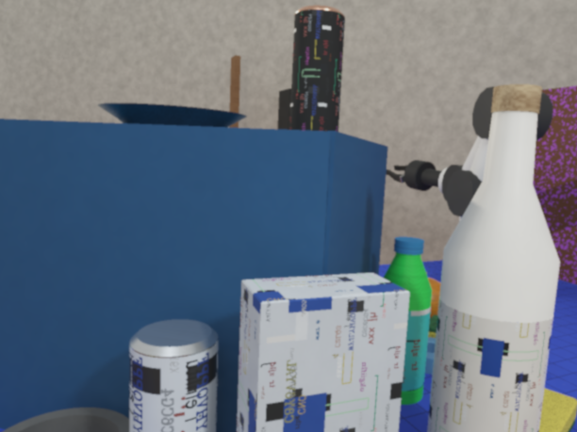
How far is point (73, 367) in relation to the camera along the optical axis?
378mm

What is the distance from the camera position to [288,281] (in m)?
0.268

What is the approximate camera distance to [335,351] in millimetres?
248

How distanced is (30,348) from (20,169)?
14.7 centimetres

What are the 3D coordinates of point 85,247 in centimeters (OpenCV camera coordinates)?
(-15.5, 2.4, 36.0)

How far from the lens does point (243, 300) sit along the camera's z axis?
0.265 meters

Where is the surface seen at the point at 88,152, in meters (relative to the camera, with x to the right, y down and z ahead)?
(-0.148, -0.047, 0.349)

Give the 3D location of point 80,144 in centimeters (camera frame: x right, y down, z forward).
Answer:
(-15.4, -5.3, 35.1)

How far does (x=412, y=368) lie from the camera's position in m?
0.458

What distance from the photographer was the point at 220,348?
332mm

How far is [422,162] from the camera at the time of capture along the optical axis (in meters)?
1.156

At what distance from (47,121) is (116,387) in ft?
0.692

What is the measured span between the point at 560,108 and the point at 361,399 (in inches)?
38.98

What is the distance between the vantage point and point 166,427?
0.893 ft

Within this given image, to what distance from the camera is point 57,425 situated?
1.140 ft

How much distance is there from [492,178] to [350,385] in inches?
6.50
